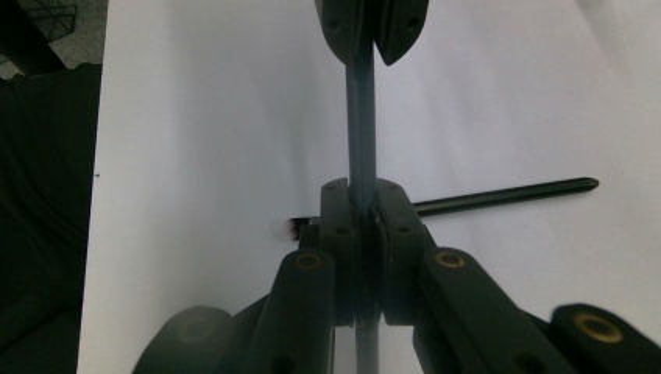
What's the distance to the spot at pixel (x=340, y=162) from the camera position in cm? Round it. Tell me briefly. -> 17 centimeters from the camera.
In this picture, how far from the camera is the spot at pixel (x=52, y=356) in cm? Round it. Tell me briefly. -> 24 centimeters.
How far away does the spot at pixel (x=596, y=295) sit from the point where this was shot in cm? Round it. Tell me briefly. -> I'd say 15 centimeters.
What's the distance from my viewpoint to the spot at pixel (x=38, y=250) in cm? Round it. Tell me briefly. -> Depth: 27 centimeters.
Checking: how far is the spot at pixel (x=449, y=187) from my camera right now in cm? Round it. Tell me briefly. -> It's about 17 centimeters away.
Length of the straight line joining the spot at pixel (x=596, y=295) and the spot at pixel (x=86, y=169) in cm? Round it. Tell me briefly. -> Best guess: 36 centimeters.
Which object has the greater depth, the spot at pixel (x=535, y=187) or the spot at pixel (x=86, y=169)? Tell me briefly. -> The farther one is the spot at pixel (x=86, y=169).
